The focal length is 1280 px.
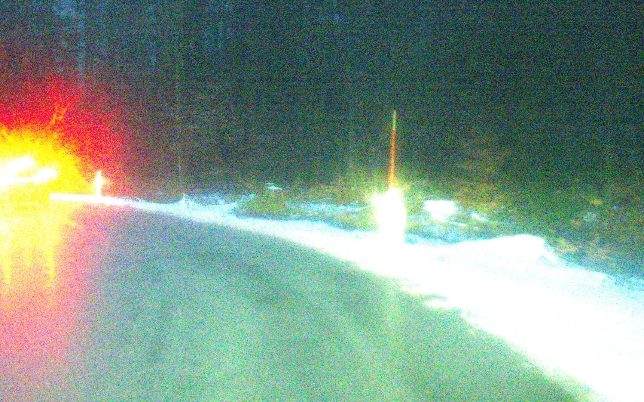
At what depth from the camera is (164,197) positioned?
4749cm

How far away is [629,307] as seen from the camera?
15575mm

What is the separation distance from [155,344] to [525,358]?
295 cm

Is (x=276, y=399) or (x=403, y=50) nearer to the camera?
(x=276, y=399)

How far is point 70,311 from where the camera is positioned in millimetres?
13047

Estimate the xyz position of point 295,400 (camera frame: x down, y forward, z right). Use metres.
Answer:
(1.26, 8.11, -0.17)

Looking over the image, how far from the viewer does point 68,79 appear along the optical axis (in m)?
78.5

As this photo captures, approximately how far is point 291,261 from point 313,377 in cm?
877

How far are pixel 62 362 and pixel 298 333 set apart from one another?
7.57 ft

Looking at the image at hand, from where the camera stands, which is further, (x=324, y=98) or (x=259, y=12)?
(x=324, y=98)

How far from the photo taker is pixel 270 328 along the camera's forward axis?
37.9ft

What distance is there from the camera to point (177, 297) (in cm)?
1427

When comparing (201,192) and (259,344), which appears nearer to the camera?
(259,344)

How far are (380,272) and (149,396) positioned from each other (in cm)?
842

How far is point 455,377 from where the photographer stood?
9.12 m

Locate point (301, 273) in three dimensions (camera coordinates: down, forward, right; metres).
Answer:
(0.93, 16.56, -0.27)

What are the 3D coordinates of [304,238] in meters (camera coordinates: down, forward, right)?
(0.65, 22.44, -0.32)

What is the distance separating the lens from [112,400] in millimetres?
8247

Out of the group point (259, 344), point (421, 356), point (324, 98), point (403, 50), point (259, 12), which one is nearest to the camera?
point (421, 356)

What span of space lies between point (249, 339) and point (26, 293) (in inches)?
198

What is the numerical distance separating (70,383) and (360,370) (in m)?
2.06

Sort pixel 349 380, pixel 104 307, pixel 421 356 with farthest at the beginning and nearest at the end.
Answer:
pixel 104 307, pixel 421 356, pixel 349 380

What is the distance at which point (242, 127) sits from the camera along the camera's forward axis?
5439 cm
